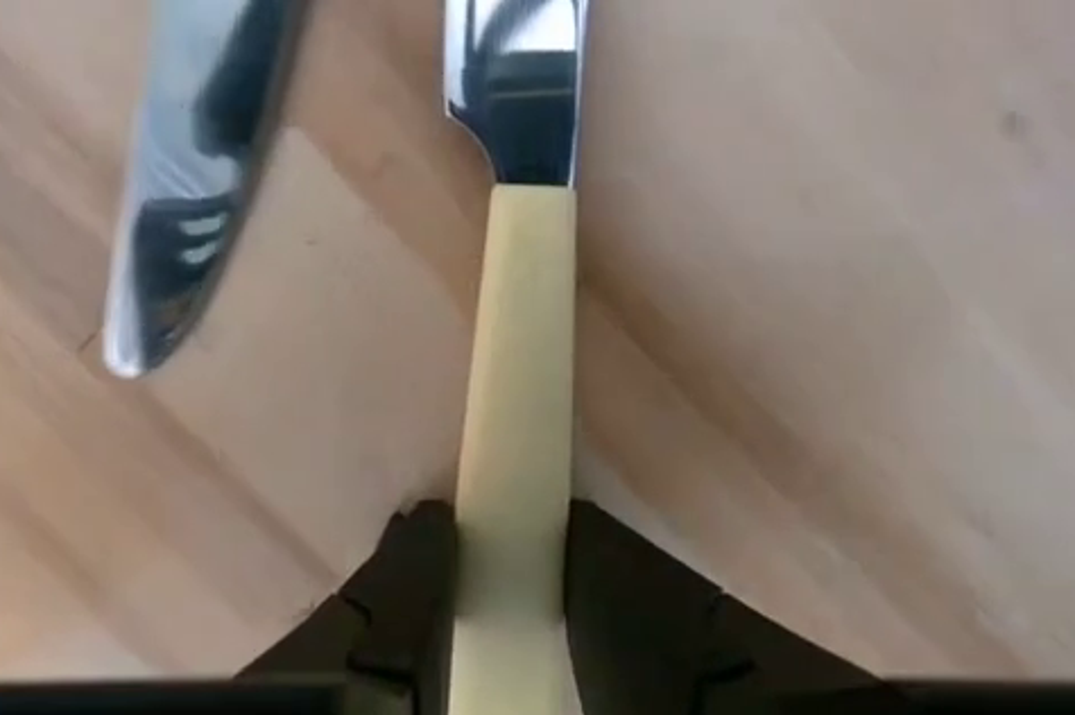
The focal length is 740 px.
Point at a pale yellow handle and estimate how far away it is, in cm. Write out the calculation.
Location: (514, 474)
Opposite edges: (458, 498), (567, 503)
Apparent size = sqrt((567 - 458)**2 + (503 - 498)**2) = 109 px
Actual size ~ 1.4 cm
Depth = focal length * actual size / apparent size = 740 * 1.4 / 109 = 9.5 cm
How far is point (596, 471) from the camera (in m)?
0.104
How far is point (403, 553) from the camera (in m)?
0.086
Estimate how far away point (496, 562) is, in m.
0.094
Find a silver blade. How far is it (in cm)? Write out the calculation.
Location: (218, 37)
Opposite edges: (128, 174), (249, 193)
Apparent size = sqrt((249 - 128)**2 + (193 - 174)**2) = 122 px
Actual size ~ 1.5 cm
Depth = focal length * actual size / apparent size = 740 * 1.5 / 122 = 9.1 cm
